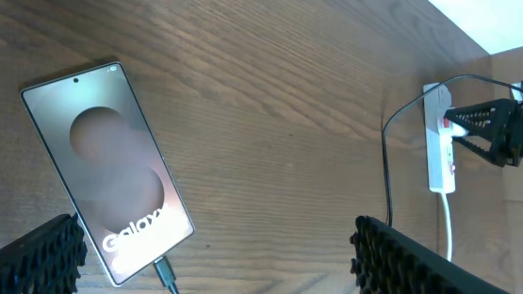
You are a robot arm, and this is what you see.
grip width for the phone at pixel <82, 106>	7.6 cm
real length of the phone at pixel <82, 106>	16.0 cm
